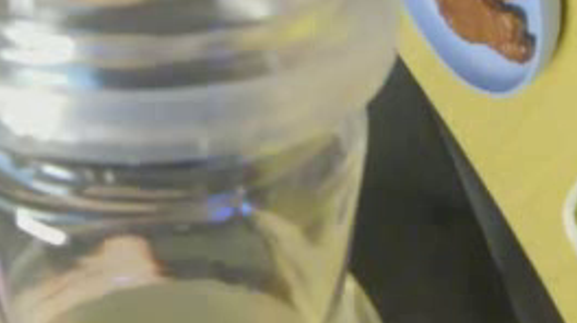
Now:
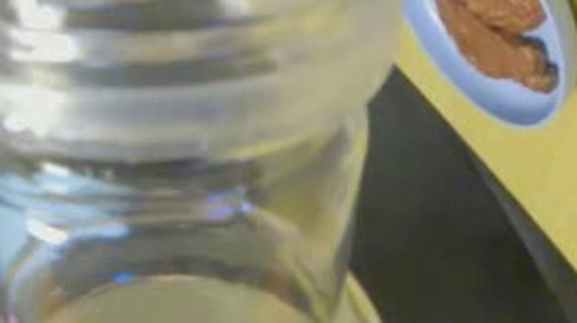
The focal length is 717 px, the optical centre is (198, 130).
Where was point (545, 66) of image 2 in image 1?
[522, 36]
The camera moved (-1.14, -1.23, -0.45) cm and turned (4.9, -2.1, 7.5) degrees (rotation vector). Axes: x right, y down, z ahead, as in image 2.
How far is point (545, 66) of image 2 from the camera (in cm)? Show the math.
Match in image 1: (522, 36)
Lens distortion: too large to triangulate
Estimated depth ≈ 44.0 cm
